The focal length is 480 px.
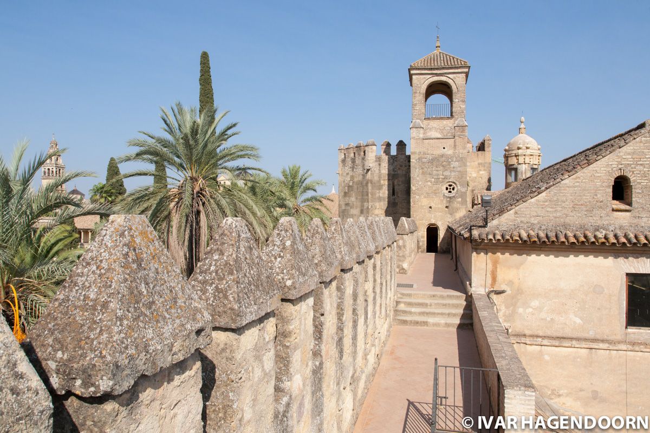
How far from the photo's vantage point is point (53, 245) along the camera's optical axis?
882cm

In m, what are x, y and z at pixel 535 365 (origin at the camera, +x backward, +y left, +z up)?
(-11.54, -5.12, -3.62)

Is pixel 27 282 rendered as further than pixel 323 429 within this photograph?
Yes

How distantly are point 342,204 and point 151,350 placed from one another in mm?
31291

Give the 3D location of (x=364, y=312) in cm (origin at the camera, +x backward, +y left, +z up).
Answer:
(-722, -60, -145)

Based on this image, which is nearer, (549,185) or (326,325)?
(326,325)

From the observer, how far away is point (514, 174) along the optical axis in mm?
35094

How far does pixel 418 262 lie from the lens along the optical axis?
2250cm

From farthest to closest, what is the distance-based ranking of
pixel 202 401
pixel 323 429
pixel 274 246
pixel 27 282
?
pixel 27 282
pixel 323 429
pixel 274 246
pixel 202 401

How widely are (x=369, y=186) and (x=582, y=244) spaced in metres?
21.4

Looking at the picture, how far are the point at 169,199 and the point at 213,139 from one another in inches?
76.5

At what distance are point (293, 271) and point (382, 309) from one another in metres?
6.29

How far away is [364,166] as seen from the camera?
32281mm

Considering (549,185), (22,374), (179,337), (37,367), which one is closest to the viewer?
(22,374)

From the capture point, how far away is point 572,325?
448 inches

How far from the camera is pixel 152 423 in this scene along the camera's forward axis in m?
2.10

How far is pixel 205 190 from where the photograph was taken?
39.9 feet

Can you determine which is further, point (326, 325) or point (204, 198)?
point (204, 198)

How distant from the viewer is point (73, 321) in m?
1.85

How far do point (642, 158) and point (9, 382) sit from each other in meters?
13.2

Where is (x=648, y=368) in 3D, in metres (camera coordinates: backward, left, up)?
(-11.12, -7.56, -3.55)

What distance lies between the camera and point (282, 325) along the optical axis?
12.0 feet

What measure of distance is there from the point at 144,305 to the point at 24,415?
0.62 meters
